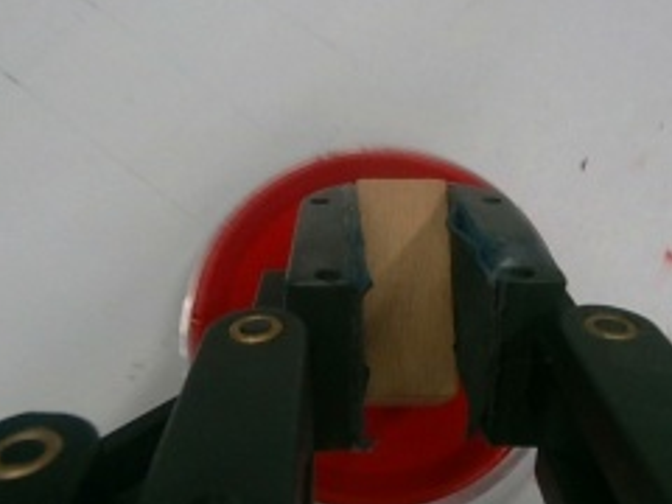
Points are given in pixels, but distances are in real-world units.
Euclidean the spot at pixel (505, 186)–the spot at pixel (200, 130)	8 cm
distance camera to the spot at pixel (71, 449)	6 cm
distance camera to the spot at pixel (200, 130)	16 cm
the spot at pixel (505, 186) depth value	15 cm
